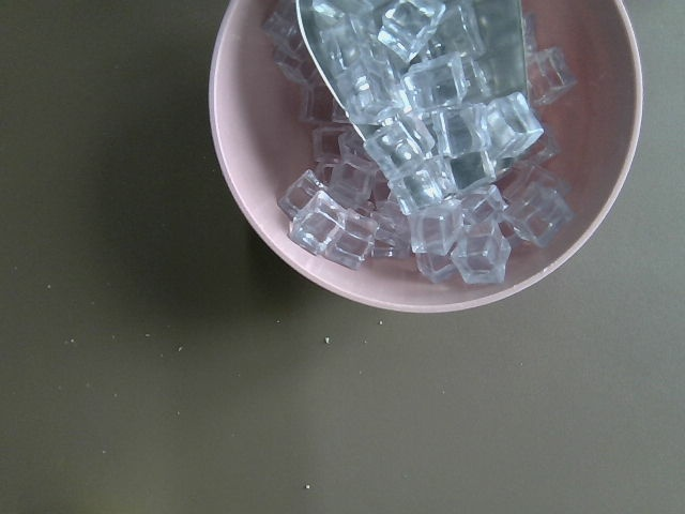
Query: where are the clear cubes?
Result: they're in the pink bowl, with some of them on a metal scoop.
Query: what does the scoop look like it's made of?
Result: shiny metal
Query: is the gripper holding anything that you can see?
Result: can't tell, no gripper fingers are visible
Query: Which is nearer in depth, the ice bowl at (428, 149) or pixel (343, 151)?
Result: ice bowl at (428, 149)
